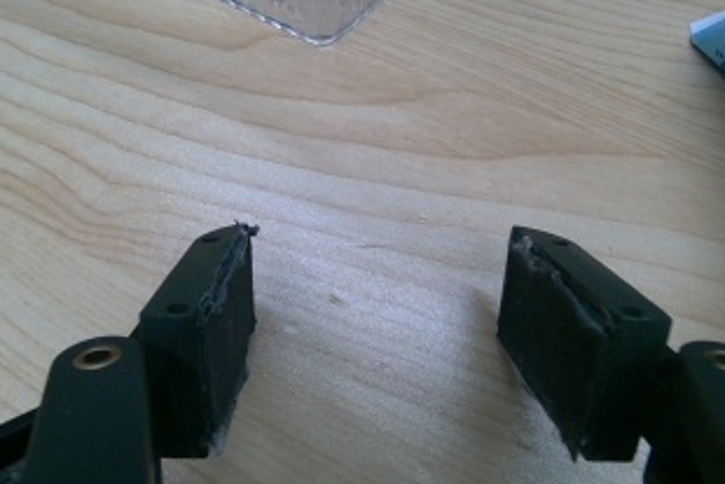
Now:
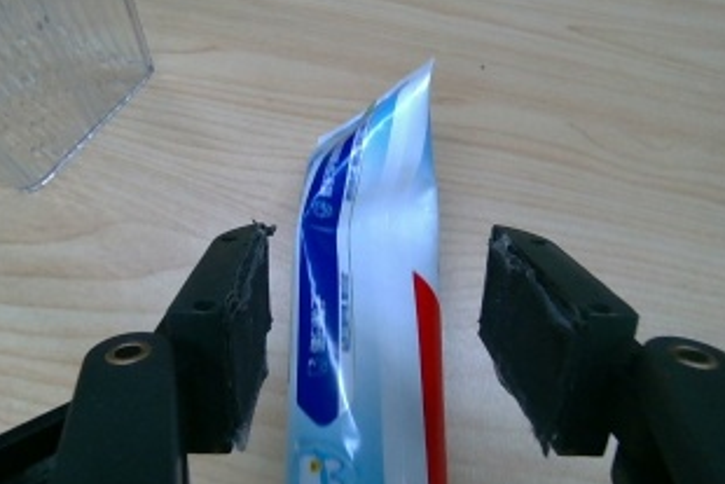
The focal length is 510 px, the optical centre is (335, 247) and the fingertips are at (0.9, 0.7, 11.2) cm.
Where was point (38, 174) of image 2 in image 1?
[330, 26]
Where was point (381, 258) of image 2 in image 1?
out of view
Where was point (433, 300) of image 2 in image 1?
out of view
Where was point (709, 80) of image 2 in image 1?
out of view
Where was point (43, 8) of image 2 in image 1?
out of view
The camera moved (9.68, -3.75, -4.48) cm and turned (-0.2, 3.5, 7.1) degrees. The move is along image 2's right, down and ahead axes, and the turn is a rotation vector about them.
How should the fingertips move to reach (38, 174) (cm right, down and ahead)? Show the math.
In image 1: (330, 26)
Lens distortion: small
Without the rotation = (330, 26) rotated by (0.2, -3.5, -7.1) degrees = (271, 27)
Disparity in x = 271 - 38 = 233 px
Pixels from centre = 271 - 335 = -64 px
Depth = (focal length * move right - pixels from centre * move ahead) / disparity = (510 * 9.68 - (-64) * (-4.48)) / 233 = (4936.8 - 286.72) / 233 = 4650.08 / 233 = 20.0 cm
Right of the camera ~ -11.8 cm
Down from the camera ~ -2.9 cm
From the fingertips = (right, down, depth) - fingertips = (-11.8, -2.9, 20.0) - (0.9, 0.7, 11.2) = (-12.7, -3.6, 8.8) cm
Between the fingers? no
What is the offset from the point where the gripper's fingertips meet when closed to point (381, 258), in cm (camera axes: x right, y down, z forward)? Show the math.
In image 1: out of view, so can't triangulate
Depth ~ 14.5 cm
Right of the camera = (x - centre x) * depth / focal length = (381 - 335) * 14.5 / 510 = 1.3 cm
Down from the camera = (y - centre y) * depth / focal length = (258 - 247) * 14.5 / 510 = 0.3 cm
From the fingertips = (right, down, depth) - fingertips = (1.3, 0.3, 14.5) - (0.9, 0.7, 11.2) = (0.4, -0.4, 3.3) cm
Between the fingers? no
